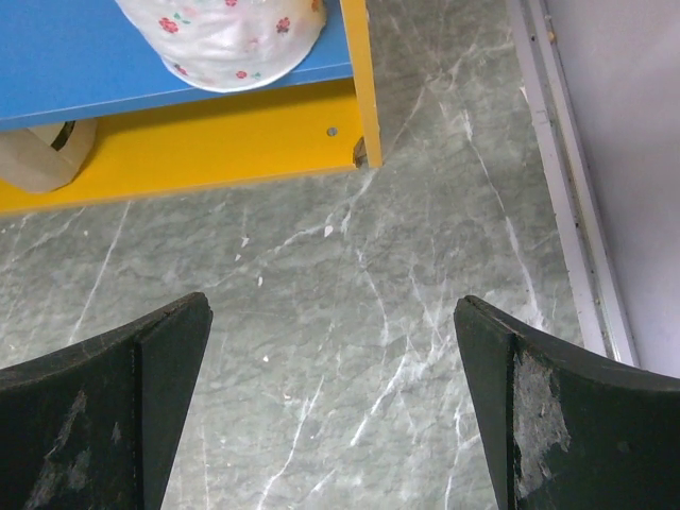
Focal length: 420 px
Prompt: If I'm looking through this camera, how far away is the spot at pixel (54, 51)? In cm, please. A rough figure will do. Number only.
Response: 28

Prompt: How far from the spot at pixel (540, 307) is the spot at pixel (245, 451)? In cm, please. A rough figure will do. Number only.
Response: 26

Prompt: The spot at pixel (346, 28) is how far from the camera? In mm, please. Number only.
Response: 221

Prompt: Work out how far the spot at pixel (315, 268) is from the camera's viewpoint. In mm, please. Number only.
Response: 368

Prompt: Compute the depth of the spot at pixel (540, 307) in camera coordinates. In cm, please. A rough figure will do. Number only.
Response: 34

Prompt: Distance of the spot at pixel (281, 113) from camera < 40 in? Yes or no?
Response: Yes

